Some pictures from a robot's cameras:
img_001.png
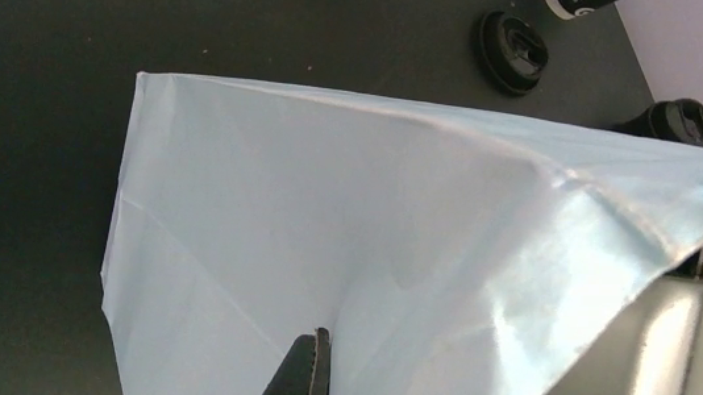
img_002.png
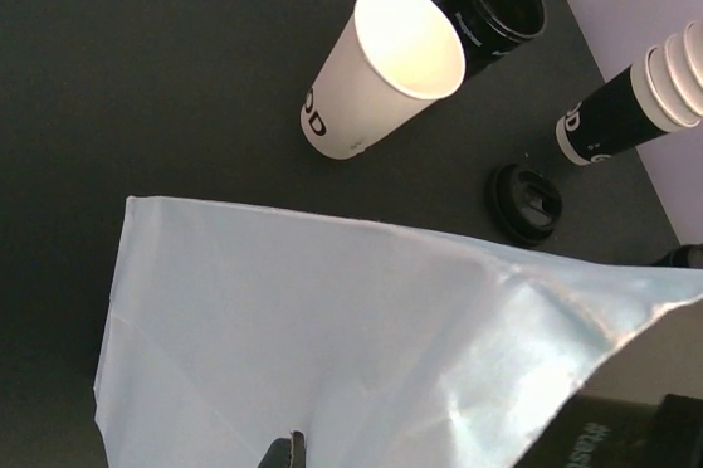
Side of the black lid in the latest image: right.
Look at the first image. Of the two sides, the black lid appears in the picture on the right.
